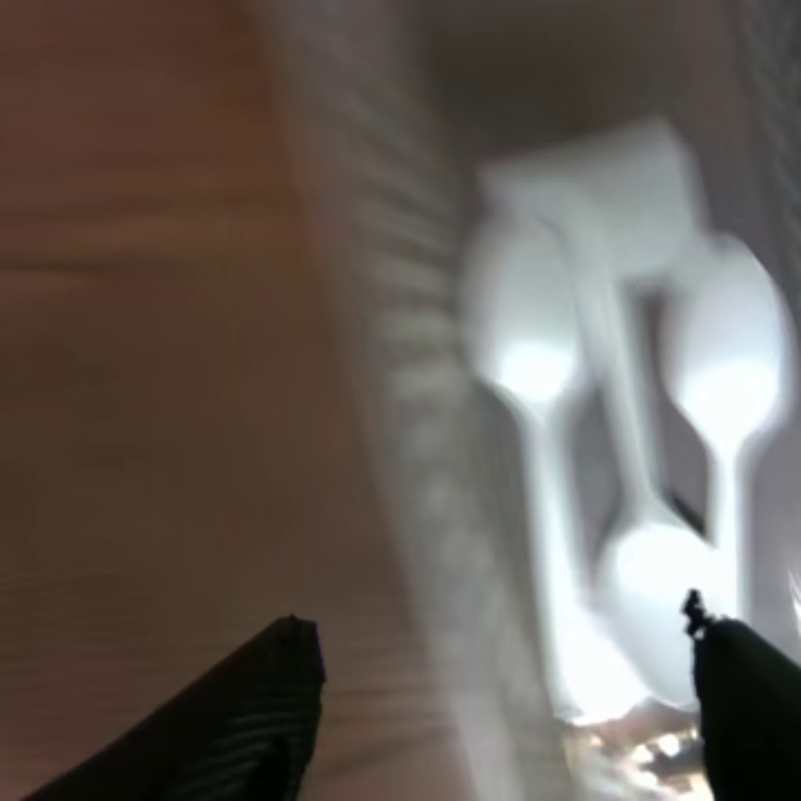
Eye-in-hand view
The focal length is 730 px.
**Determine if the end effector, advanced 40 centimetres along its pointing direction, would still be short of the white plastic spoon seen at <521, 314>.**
no

